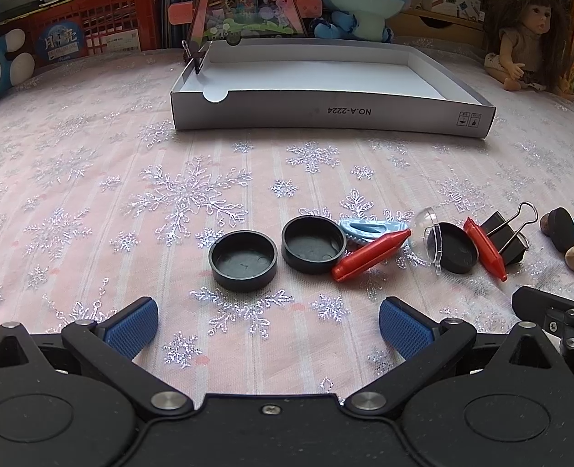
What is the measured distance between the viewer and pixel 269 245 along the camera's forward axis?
17.4 cm

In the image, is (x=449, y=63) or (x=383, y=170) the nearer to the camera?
(x=383, y=170)

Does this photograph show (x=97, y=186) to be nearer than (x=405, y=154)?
Yes

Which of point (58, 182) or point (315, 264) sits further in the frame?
point (58, 182)

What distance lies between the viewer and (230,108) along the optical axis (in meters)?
0.261

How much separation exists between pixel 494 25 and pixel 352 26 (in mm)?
306

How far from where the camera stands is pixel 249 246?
178 millimetres

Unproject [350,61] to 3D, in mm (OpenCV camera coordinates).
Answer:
(93, -244, 439)

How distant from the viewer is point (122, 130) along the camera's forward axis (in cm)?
27.7

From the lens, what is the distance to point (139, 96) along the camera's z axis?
333 mm

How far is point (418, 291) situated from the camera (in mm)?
166

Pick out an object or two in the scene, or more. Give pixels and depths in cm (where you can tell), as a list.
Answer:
- shallow white box [333,112]: 26.9 cm
- clear dome [431,235]

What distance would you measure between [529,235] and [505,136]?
0.169m

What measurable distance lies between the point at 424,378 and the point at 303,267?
106 millimetres

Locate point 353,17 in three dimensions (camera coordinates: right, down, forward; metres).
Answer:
(0.100, -0.308, 0.413)

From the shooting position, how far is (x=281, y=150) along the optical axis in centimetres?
25.5

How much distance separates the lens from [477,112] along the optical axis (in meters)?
0.272

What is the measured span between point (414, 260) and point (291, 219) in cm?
7.6
